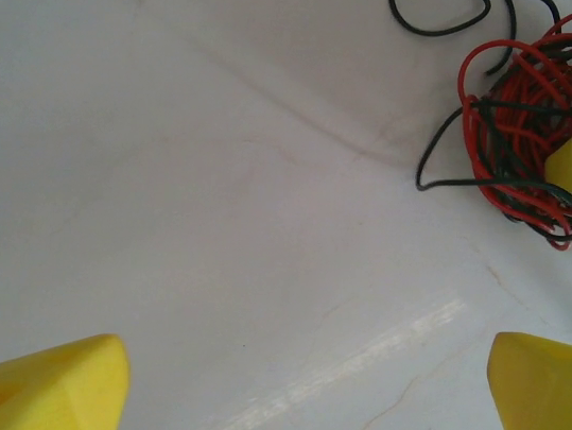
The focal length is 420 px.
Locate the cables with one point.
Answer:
[529,137]

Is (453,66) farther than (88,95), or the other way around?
(453,66)

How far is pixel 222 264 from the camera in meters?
0.232

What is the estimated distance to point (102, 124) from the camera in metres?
0.225

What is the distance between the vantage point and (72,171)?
0.734 feet

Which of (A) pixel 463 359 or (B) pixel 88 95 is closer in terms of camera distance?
(B) pixel 88 95

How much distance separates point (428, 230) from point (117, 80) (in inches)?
7.66

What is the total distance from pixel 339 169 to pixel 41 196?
160 mm

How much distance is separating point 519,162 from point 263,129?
0.465 ft

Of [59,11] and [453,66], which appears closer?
[59,11]

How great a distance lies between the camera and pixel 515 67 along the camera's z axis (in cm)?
22.8

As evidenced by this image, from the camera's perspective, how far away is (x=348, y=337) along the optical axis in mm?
239

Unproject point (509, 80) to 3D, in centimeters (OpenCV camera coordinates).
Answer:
(12.8, -7.7, 23.0)

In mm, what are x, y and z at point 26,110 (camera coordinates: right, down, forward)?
(-137, -55, 221)

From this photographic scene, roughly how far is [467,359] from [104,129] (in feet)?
0.804

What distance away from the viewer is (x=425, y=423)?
0.798ft

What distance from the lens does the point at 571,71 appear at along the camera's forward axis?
224 millimetres

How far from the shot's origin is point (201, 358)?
0.231m
